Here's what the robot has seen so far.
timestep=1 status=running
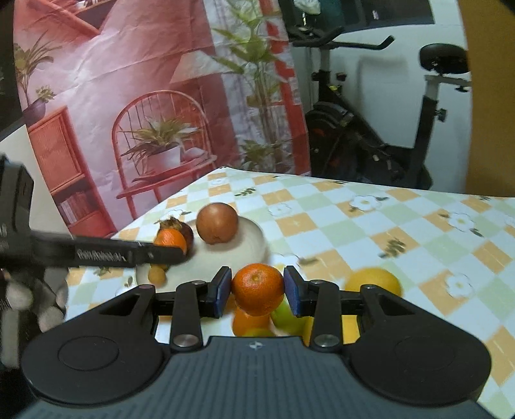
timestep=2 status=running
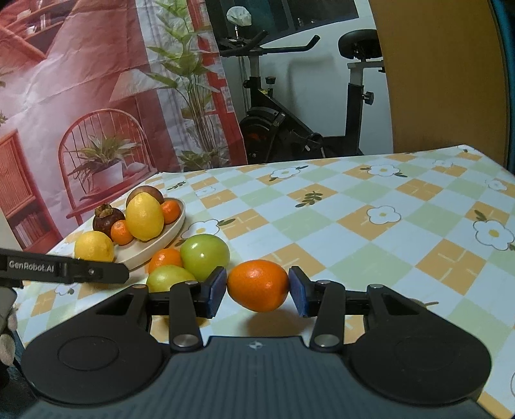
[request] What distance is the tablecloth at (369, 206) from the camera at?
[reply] It's 275mm away.
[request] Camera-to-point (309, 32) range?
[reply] Approximately 1042mm.
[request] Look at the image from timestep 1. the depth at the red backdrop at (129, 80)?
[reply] Roughly 745mm from the viewpoint.
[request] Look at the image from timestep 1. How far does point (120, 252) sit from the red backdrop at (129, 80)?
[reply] Roughly 892mm in a straight line.
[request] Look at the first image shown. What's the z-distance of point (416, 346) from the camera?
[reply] The camera is 45mm from point (416, 346).
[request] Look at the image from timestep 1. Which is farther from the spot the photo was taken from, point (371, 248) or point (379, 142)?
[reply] That's point (379, 142).
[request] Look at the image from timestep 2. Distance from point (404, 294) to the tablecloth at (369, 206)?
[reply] About 143mm.
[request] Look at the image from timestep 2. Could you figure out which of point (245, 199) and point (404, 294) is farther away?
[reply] Point (245, 199), I'd say.
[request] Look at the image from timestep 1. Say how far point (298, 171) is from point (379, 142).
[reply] Close to 480mm.
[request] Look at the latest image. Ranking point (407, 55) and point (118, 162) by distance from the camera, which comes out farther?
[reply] Point (118, 162) is the farther one.
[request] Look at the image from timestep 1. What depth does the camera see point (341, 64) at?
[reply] That's 1216mm.
